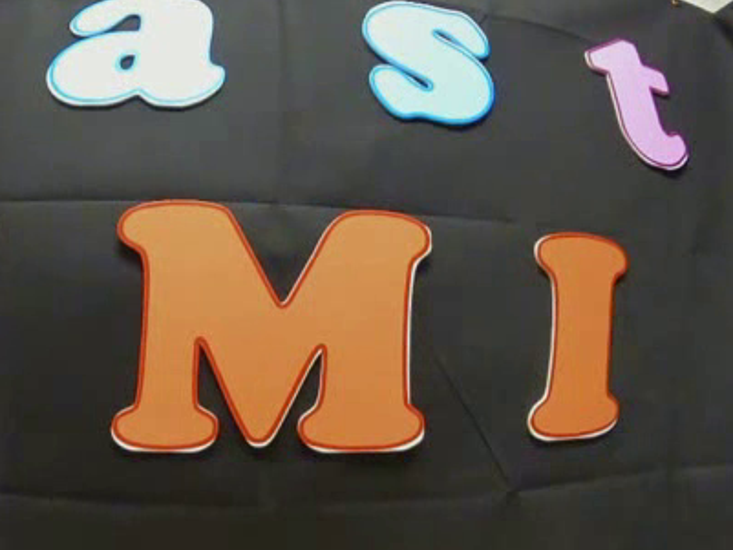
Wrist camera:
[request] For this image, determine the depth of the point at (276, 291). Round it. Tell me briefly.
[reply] Somewhere near 26 inches.
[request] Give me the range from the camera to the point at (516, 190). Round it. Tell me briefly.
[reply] Roughly 31 inches.
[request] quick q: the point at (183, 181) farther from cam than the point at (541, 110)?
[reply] No.
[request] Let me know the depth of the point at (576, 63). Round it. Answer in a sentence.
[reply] I'd estimate 37 inches.
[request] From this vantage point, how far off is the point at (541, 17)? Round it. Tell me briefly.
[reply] Around 38 inches.
